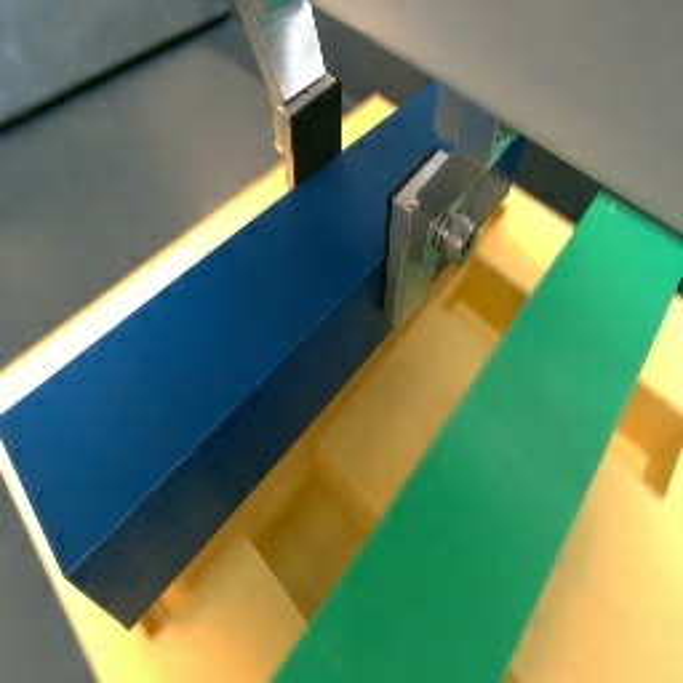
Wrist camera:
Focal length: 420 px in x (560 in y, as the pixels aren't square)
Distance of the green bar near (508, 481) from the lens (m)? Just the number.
0.112

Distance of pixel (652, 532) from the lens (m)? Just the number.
0.133

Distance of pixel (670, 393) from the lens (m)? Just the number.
0.159

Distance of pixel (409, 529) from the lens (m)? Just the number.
0.105

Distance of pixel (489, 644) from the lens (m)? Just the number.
0.093

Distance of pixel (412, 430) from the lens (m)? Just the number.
0.148

